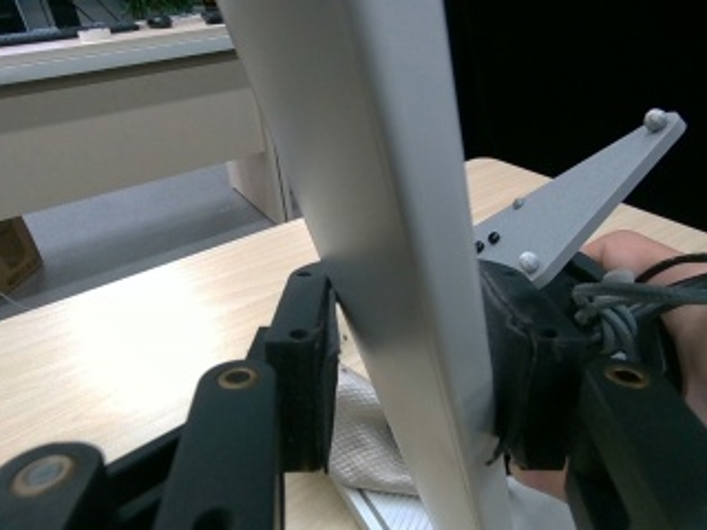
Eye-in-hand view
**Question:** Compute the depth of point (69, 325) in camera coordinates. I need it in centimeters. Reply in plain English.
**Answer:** Measured from the camera, point (69, 325) is 42.5 cm away.

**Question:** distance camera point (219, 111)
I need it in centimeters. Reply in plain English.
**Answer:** Point (219, 111) sits 159.9 cm from the camera.

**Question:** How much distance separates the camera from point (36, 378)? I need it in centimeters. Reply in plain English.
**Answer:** The z-distance from the camera to point (36, 378) is 37.1 cm.

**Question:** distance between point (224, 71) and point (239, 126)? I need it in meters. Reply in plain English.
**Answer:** The distance separating point (224, 71) and point (239, 126) is roughly 0.186 m.

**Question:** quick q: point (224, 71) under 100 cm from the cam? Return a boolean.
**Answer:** False

